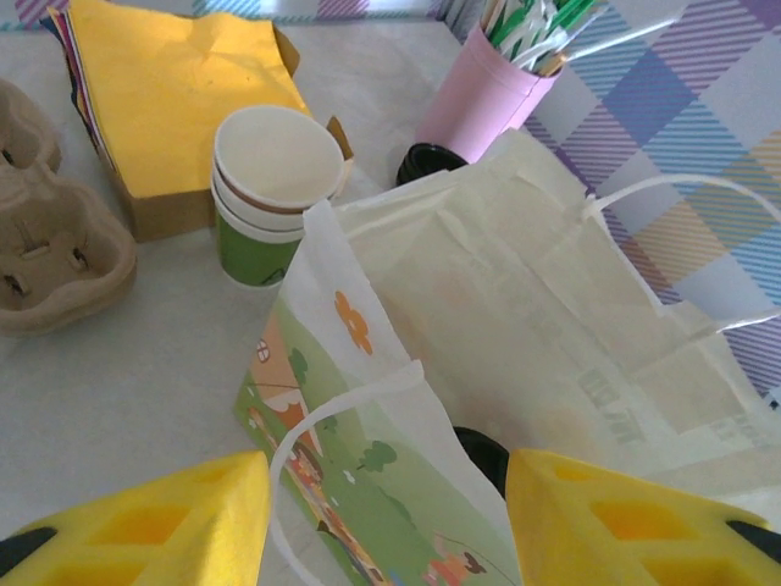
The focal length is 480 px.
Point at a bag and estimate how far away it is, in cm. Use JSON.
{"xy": [549, 318], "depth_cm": 26.8}
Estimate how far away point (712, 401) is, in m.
0.22
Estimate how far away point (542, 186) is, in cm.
23.4
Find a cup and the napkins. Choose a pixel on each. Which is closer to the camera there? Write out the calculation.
Cup: at (275, 183), depth ≈ 31.3 cm
Napkins: at (183, 86), depth ≈ 45.1 cm
Depths: 31.3 < 45.1
Closer to the camera: cup
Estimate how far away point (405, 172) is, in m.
0.52
